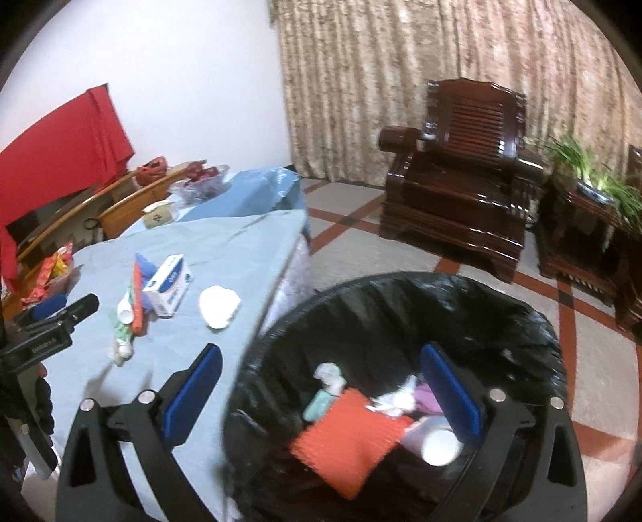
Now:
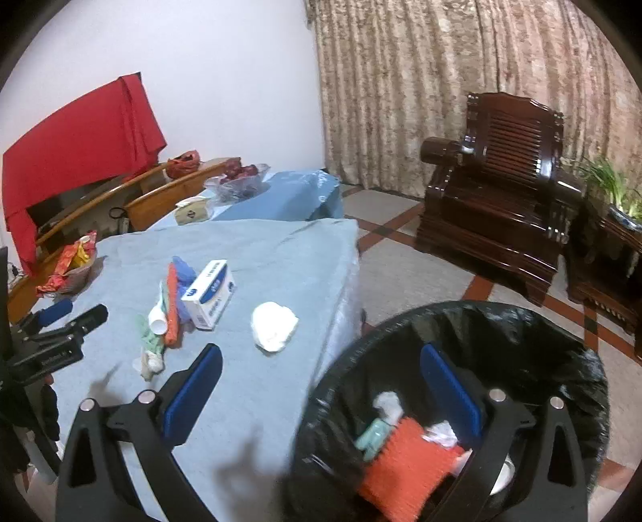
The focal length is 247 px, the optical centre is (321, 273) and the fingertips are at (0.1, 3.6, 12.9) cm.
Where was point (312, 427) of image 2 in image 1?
[241, 386]
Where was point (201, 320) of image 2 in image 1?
[161, 308]
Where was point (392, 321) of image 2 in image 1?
[322, 294]
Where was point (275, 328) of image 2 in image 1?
[220, 308]
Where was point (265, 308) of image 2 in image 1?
[210, 291]
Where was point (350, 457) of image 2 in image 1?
[279, 417]
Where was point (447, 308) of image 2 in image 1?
[377, 280]
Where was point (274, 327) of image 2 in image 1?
[219, 307]
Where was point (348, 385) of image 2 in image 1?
[280, 354]
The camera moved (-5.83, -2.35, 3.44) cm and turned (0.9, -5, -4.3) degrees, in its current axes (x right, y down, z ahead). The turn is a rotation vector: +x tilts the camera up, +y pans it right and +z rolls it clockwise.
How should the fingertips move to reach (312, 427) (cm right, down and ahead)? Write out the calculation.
Same point in image 1: (241, 386)
Lens distortion: too large to triangulate
Estimated depth ≈ 18.0 cm
Right of the camera ≈ -0.8 cm
Down from the camera ≈ 13.0 cm
Offset = (right, down, depth) - fingertips = (-0.8, 13.0, 18.0) - (0.1, 3.6, 12.9) = (-0.9, 9.4, 5.1) cm
Between the fingers? no
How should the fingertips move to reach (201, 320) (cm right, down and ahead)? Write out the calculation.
Same point in image 1: (161, 308)
Lens distortion: noticeable, but triangulation still works here
Corrected for the turn = (161, 308) rotated by (-0.9, 5, 4.3) degrees = (188, 299)
Disparity in y = 299 - 320 = -21 px
Pixels from centre = 299 - 273 = 26 px
Depth = (focal length × move down - pixels from centre × move ahead) / disparity = (247 × (-2.35) - 26 × 3.44) / (-21) = (-580.45 - 89.44) / (-21) = -669.89 / (-21) = 31.9 cm
Right of the camera ≈ -17.1 cm
Down from the camera ≈ 6.6 cm
Offset = (right, down, depth) - fingertips = (-17.1, 6.6, 31.9) - (0.1, 3.6, 12.9) = (-17.2, 3.0, 19.0) cm
Between the fingers? no
